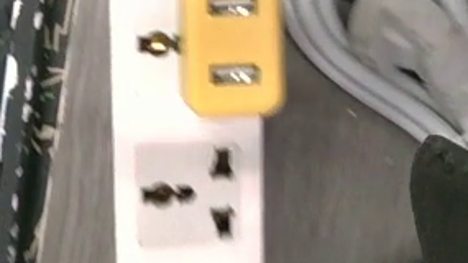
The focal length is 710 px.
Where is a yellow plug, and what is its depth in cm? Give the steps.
Position in the image: (234, 25)
Edge pixels: (179, 42), (281, 37)
Span in the image = √((281 − 179)² + (42 − 37)²) = 102 px
True span ≈ 2.6 cm
Depth = focal length × true span / span in the image = 710 × 2.6 / 102 = 18.1 cm
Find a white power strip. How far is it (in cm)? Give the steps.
Position in the image: (189, 170)
Edge pixels: (115, 188), (261, 184)
Span in the image = √((261 − 115)² + (188 − 184)²) = 146 px
True span ≈ 4.8 cm
Depth = focal length × true span / span in the image = 710 × 4.8 / 146 = 23.3 cm
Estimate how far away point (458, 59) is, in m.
0.230
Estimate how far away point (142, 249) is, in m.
0.232
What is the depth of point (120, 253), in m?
0.231
